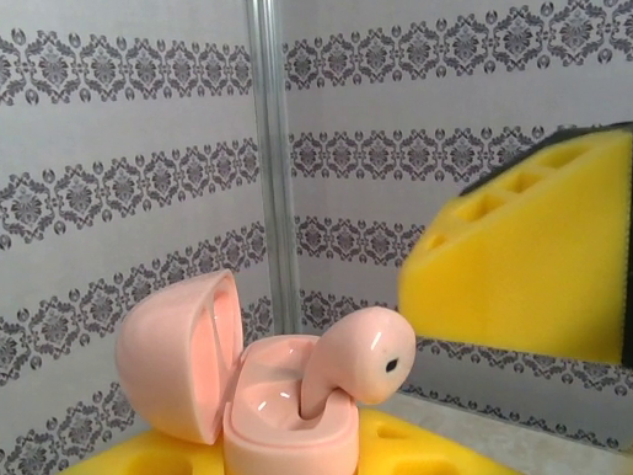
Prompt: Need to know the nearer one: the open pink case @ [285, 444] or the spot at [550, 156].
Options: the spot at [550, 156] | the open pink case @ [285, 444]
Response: the open pink case @ [285, 444]

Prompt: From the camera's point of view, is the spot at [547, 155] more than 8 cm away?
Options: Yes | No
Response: Yes

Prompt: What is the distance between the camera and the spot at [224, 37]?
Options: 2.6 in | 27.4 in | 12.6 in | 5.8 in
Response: 27.4 in

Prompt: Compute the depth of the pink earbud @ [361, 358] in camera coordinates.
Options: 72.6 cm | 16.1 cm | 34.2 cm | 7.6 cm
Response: 7.6 cm

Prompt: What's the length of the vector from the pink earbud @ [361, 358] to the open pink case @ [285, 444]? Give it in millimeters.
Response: 20 mm

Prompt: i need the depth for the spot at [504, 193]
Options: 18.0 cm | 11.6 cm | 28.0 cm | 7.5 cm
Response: 11.6 cm

